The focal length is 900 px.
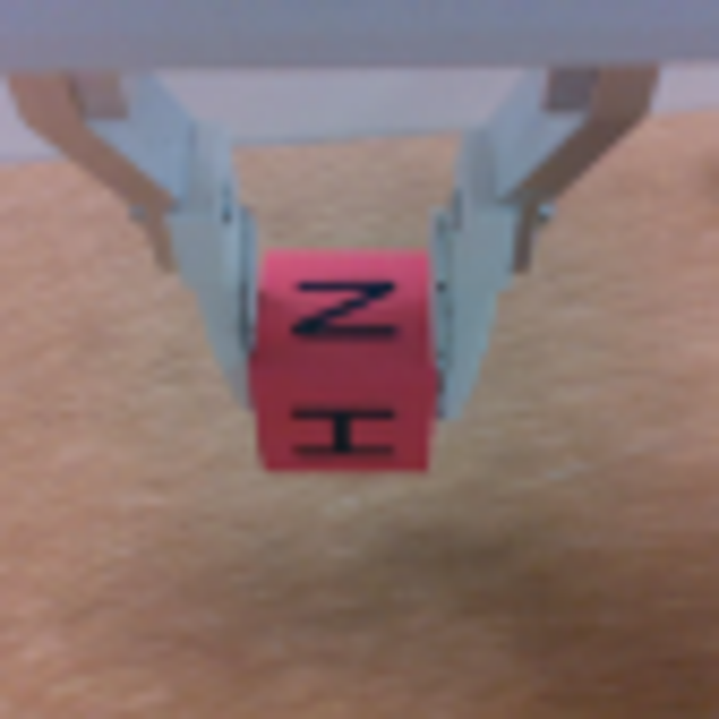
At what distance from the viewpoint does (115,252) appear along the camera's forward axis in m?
0.348

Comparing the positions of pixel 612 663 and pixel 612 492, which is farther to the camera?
pixel 612 492

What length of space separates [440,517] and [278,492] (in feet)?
0.166

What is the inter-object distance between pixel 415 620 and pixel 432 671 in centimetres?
1.5

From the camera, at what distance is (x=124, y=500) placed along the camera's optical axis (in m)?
0.273

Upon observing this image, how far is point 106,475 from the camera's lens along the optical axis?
0.279 metres

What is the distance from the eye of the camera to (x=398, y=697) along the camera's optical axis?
23.8cm

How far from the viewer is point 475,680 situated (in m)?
0.243

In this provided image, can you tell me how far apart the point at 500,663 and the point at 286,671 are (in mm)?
58

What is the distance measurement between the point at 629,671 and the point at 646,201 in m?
0.222

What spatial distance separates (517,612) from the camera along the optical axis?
25.7cm

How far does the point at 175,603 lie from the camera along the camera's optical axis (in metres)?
0.252

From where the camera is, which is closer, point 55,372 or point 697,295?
point 55,372

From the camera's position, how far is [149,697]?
0.235 m

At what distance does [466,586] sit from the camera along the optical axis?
262mm

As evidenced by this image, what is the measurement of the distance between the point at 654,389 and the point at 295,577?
0.479 feet

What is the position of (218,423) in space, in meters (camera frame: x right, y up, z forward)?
(-0.049, -0.021, 0.294)

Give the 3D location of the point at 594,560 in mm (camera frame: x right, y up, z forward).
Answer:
(68, -60, 271)

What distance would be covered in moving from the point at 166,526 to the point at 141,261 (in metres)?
0.119

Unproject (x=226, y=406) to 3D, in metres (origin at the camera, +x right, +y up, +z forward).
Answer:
(-0.047, -0.015, 0.299)

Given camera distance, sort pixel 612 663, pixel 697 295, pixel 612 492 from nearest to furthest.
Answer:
1. pixel 612 663
2. pixel 612 492
3. pixel 697 295

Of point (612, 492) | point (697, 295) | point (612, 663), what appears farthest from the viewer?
point (697, 295)

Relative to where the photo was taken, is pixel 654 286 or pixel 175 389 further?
pixel 654 286
